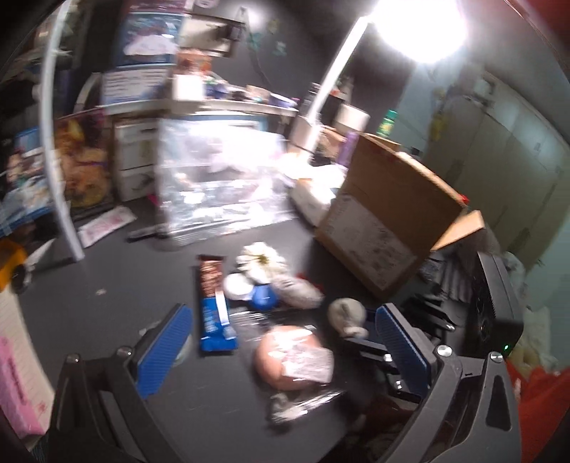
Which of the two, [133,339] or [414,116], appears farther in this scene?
[414,116]

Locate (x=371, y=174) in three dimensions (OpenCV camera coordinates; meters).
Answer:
(0.104, -0.080, 0.238)

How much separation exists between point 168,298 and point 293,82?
609 millimetres

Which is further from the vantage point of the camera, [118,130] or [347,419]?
[118,130]

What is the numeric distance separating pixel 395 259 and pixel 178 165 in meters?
0.304

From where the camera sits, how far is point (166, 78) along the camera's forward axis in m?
0.207

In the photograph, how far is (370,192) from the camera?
250 millimetres

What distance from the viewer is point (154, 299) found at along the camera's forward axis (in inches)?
7.67

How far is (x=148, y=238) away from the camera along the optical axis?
0.247m

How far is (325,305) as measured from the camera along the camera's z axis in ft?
0.851

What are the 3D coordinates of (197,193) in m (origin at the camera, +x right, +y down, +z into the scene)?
(-0.116, -0.064, 0.272)

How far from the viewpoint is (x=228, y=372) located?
0.169 metres

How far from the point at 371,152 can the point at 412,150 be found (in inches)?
57.65

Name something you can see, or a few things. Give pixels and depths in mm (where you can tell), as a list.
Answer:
- clear plastic bag (221, 185)
- white wire rack pole (48, 146)
- blue snack bar (214, 306): 200 mm
- open cardboard box (388, 214): 241 mm

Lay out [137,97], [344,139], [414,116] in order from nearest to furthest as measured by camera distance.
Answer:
1. [137,97]
2. [344,139]
3. [414,116]

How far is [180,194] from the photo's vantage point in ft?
0.835

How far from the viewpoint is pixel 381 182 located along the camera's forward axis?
0.232 meters

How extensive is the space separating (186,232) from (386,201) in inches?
9.80
